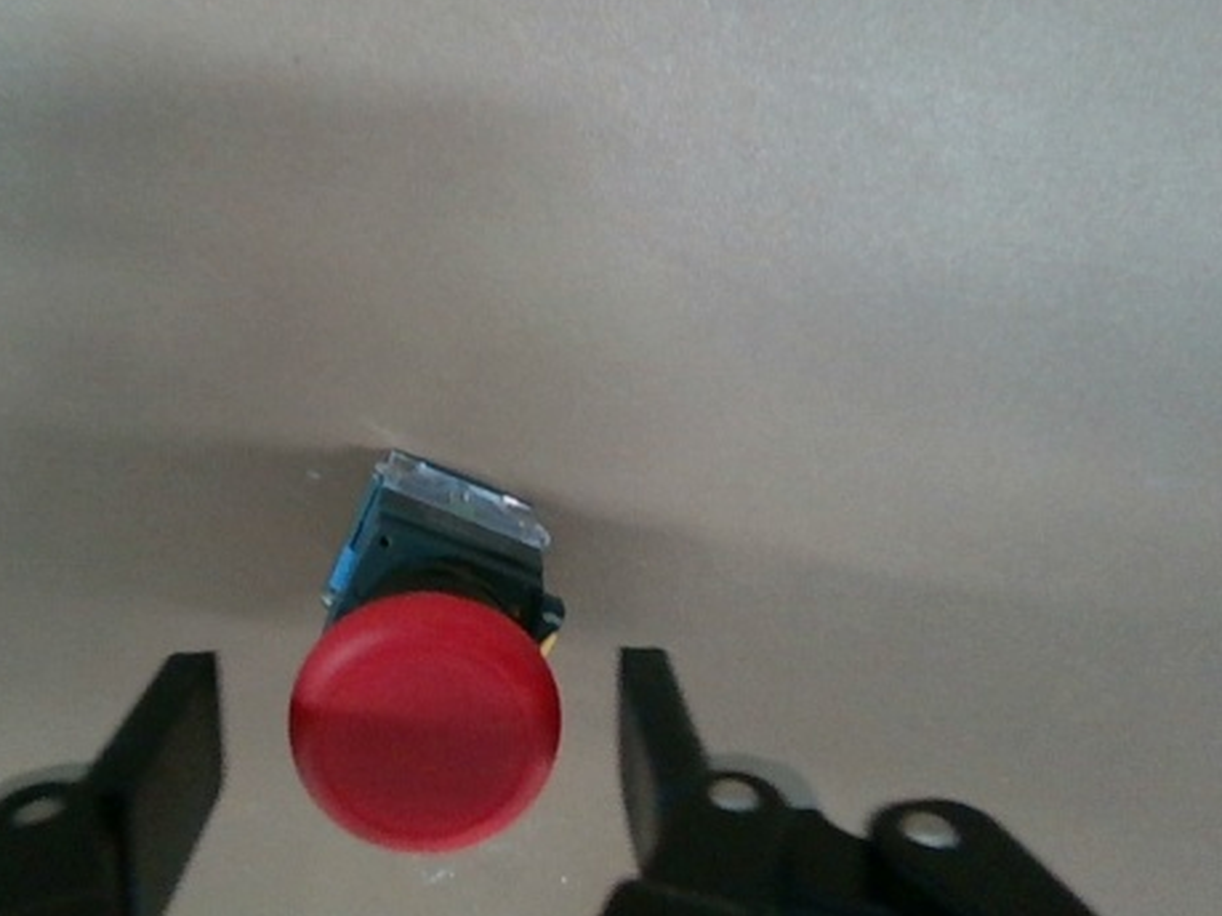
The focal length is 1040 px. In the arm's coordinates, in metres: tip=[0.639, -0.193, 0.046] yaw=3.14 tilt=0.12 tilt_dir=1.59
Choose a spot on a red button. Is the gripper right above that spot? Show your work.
Red button: pixel (424, 720)
Where the gripper would land: (420, 699)
Offset right in the picture: about 0.001 m
Offset up in the picture: about 0.002 m
Picture right, in the arm's axes = (cos(yaw), sin(yaw)) = (cos(3.14), sin(3.14)) = (-1.000, 0.002)
Picture up, in the arm's axes = (-sin(yaw), cos(yaw)) = (-0.002, -1.000)
Move = offset right * picture right + offset up * picture up = 0.001 * (-1.000, 0.002) + 0.002 * (-0.002, -1.000) = (-0.001, -0.002) m
New position = tip + move = (0.639, -0.193) + (-0.001, -0.002) = (0.638, -0.195) m
Length of the move = sqrt((-0.001)^2 + (-0.002)^2) = 0.002 m
Lined up (within 0.02 m)? 0.002 < 0.02, so yes
